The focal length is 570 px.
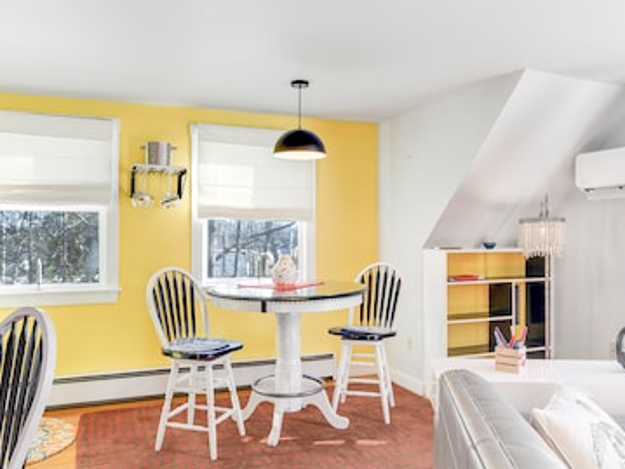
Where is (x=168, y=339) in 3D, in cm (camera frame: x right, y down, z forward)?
(-92, 66, 367)

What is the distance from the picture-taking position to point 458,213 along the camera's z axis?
14.8ft

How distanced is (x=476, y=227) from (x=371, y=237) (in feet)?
3.13

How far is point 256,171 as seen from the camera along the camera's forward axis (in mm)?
4756

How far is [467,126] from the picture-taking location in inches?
160

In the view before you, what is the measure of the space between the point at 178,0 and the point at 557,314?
3885 millimetres

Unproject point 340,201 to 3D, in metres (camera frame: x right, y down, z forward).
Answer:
(0.25, -0.30, 5.11)

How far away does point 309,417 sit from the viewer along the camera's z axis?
4.02 m

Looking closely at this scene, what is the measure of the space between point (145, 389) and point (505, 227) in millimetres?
3233

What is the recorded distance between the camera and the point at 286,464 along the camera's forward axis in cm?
320

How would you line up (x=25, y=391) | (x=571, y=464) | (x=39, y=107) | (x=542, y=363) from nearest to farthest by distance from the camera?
(x=571, y=464)
(x=25, y=391)
(x=542, y=363)
(x=39, y=107)

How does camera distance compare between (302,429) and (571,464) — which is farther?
(302,429)

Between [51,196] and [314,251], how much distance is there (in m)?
2.12

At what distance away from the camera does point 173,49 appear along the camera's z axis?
125 inches

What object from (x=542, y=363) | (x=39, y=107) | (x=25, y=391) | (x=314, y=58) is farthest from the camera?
(x=39, y=107)

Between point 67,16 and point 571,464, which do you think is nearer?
point 571,464

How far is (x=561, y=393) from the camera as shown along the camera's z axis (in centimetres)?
180

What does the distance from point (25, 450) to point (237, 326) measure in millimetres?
3154

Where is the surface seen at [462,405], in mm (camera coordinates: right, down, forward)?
(414, 471, 1593)

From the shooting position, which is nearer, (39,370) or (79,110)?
(39,370)

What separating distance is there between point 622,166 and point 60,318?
418 centimetres

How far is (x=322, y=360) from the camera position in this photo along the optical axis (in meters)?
4.98

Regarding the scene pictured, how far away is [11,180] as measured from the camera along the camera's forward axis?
161 inches
